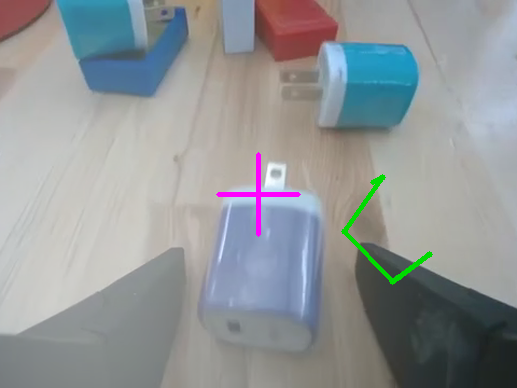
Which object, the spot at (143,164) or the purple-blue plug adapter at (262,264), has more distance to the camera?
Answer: The spot at (143,164).
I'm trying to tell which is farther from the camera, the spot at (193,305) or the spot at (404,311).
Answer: The spot at (193,305).
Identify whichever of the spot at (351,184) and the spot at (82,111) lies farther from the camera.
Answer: The spot at (82,111).
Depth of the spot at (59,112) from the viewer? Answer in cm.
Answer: Roughly 16.3 centimeters.
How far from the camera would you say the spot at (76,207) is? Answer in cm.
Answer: Roughly 12.7 centimeters.
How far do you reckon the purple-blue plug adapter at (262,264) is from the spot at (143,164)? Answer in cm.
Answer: Roughly 8.3 centimeters.
